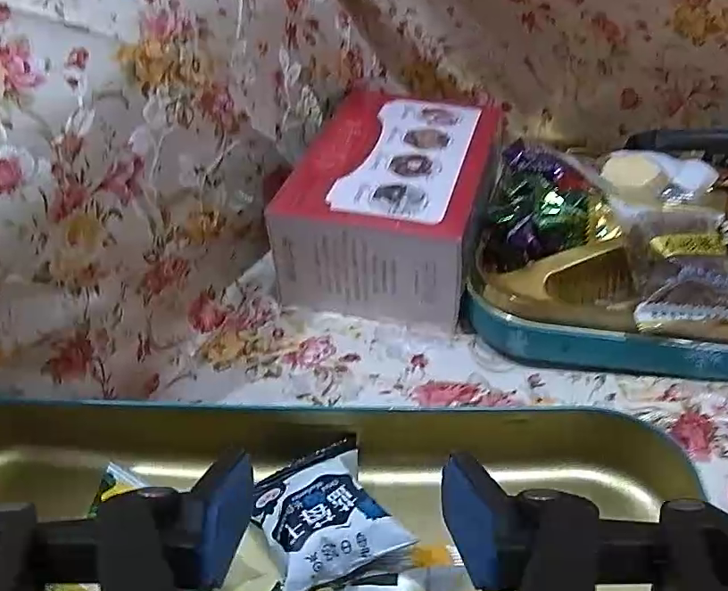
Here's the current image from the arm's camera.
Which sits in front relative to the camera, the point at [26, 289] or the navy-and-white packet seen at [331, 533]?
The navy-and-white packet seen at [331, 533]
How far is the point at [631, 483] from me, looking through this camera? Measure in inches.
Around 9.4 in
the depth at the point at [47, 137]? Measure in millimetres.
Around 244 mm
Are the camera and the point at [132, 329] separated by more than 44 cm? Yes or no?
No
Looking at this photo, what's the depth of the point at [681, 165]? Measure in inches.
Around 14.1 in
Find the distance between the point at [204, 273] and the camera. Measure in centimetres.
Around 36.9 cm
